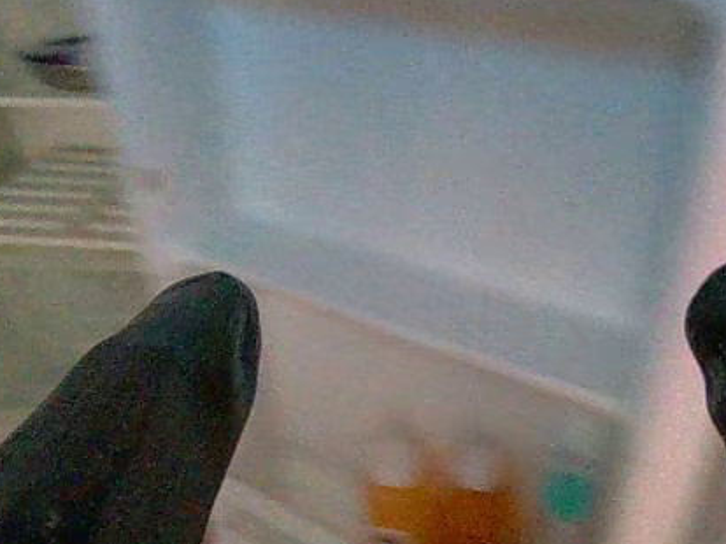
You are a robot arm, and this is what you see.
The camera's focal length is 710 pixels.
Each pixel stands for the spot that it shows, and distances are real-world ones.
The Euclidean distance from the point at (x=505, y=323) to the point at (x=577, y=72) measures 13.8 cm.
Measured from the camera, the point at (x=577, y=72) is 30.4 cm away.
Between the point at (x=186, y=467) and the point at (x=505, y=323), the object deeper in the scene is the point at (x=505, y=323).
The point at (x=640, y=490) lies at roughly 31.1 cm from the camera.
